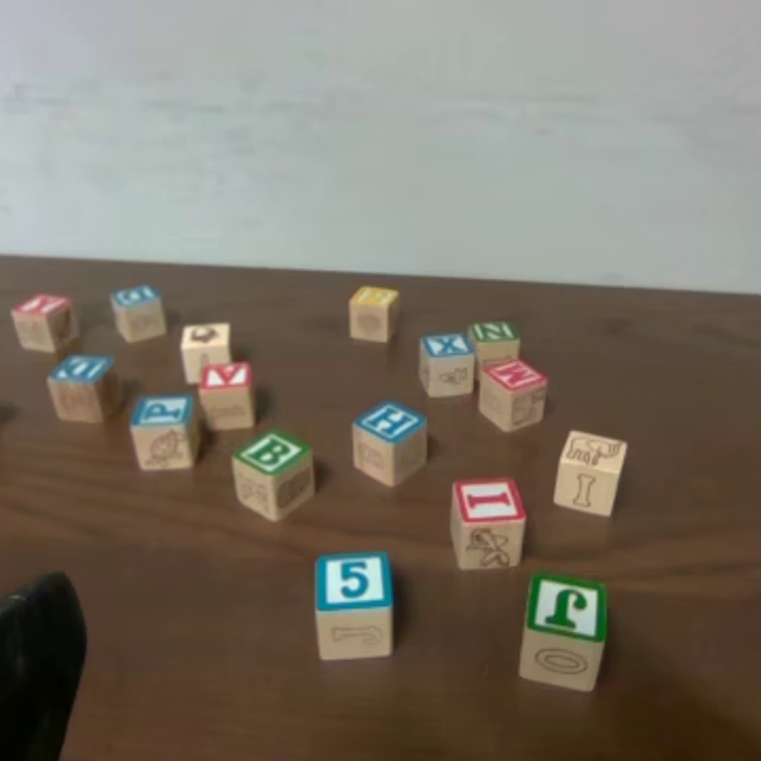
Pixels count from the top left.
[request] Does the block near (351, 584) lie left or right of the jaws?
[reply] Left
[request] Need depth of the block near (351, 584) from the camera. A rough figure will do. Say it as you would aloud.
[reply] Two hundred seventy-four millimetres
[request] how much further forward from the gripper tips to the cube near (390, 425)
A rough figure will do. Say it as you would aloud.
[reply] Two hundred fifty-four millimetres
